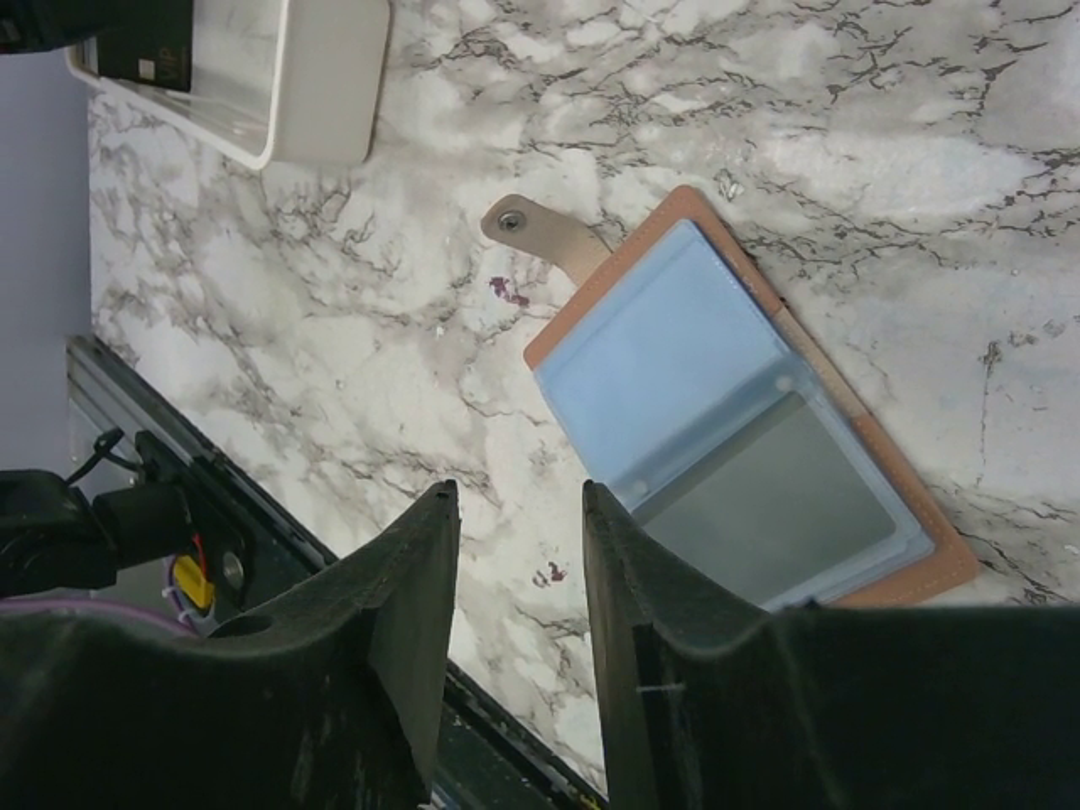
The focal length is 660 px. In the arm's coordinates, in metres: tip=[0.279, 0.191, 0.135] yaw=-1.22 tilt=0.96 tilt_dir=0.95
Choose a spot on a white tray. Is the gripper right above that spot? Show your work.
White tray: pixel (287, 71)
Where the gripper would land: (727, 430)
Offset right in the picture ≈ -0.179 m
Offset up in the picture ≈ 0.150 m
Picture right, in the arm's axes = (cos(yaw), sin(yaw)) = (cos(-1.22), sin(-1.22)) = (0.344, -0.939)
Picture up, in the arm's axes = (-sin(yaw), cos(yaw)) = (0.939, 0.344)
Move = offset right · picture right + offset up · picture up = -0.179 · (0.344, -0.939) + 0.150 · (0.939, 0.344) = (0.079, 0.220) m
Target = tip + move = (0.279, 0.191) + (0.079, 0.220) = (0.358, 0.411) m
Distance to move = √(0.079² + 0.220²) = 0.234 m
Lined up (within 0.02 m)? 0.234 ≥ 0.02, so no
